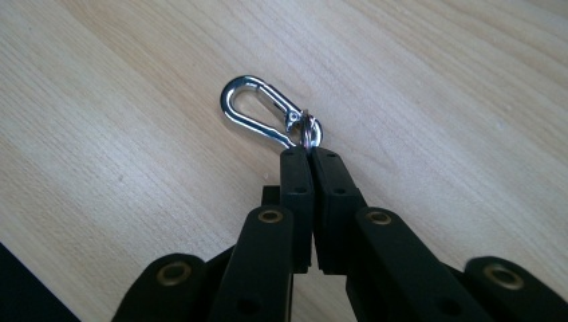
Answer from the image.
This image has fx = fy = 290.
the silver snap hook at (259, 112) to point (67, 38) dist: 9.7 centimeters
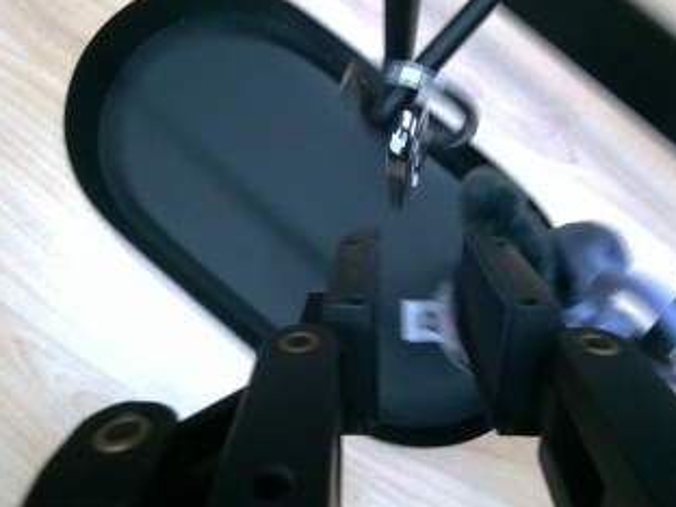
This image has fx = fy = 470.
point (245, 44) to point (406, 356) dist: 20.6 centimeters
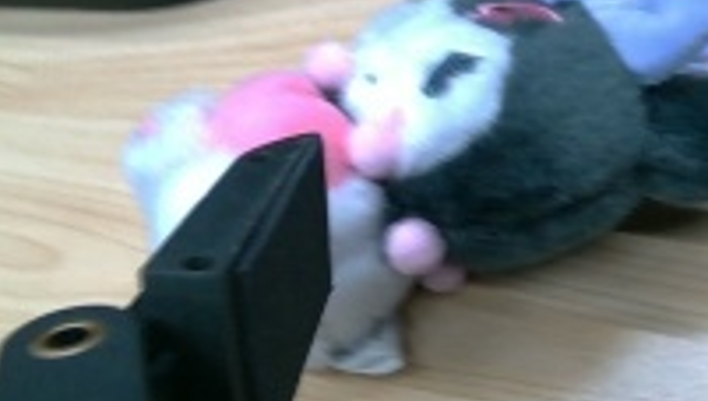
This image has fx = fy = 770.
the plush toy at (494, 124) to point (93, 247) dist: 11.9 centimeters
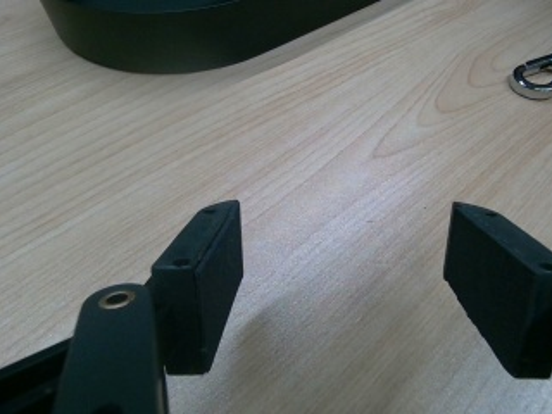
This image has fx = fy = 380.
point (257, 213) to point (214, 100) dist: 7.1 centimeters
